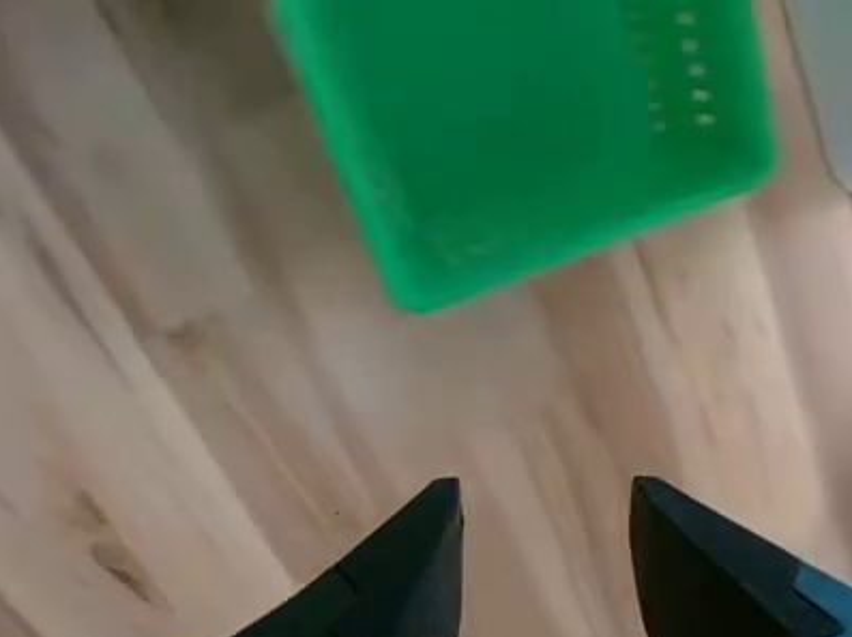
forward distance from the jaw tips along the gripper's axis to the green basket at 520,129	158 millimetres
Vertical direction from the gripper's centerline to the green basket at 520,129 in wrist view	up
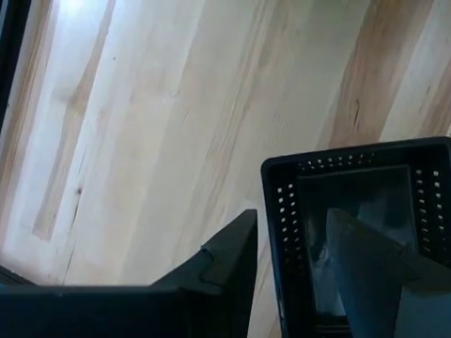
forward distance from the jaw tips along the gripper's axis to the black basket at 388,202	116 millimetres
